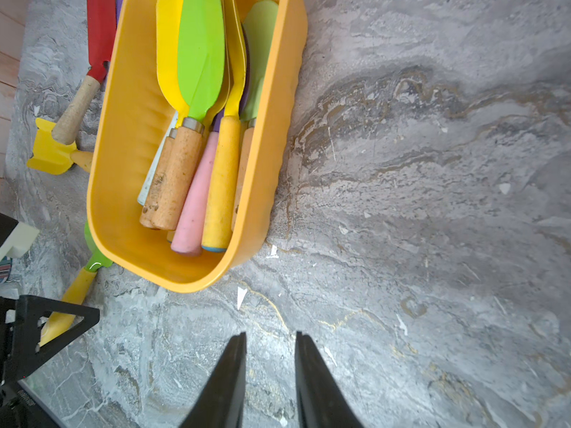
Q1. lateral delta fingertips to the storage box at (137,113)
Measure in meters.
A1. Left: 0.132 m.

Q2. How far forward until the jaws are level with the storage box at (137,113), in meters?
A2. Approx. 0.182 m.

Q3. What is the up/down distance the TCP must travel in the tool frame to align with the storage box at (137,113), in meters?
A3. Up: 0.063 m.

